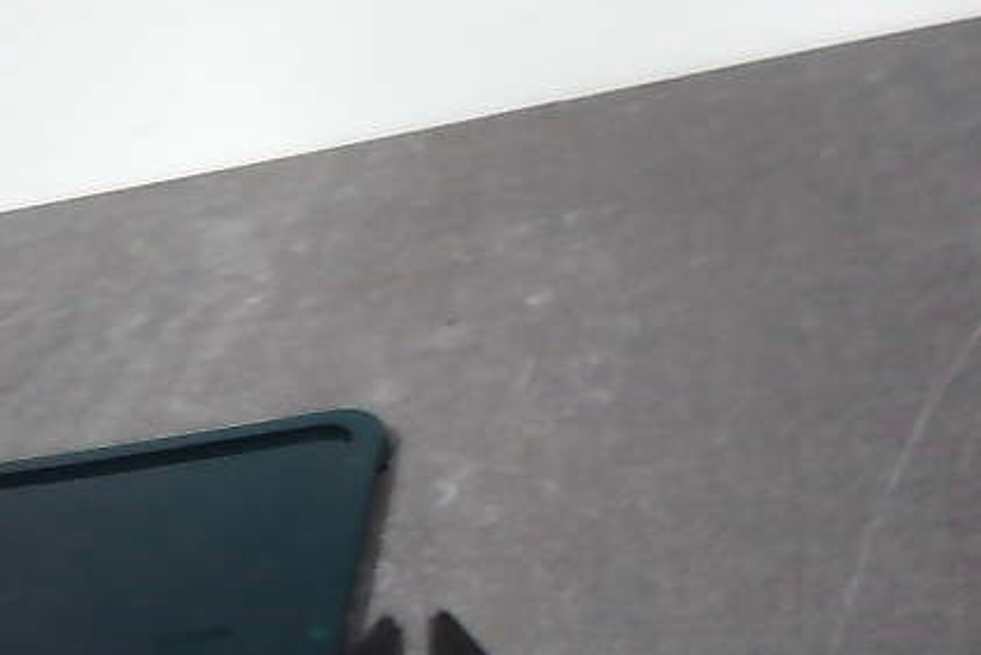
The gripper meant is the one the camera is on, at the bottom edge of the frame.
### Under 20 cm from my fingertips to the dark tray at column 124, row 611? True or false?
false

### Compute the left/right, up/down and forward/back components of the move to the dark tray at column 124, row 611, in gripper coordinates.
left 9.3 cm / down 11.7 cm / forward 19.0 cm

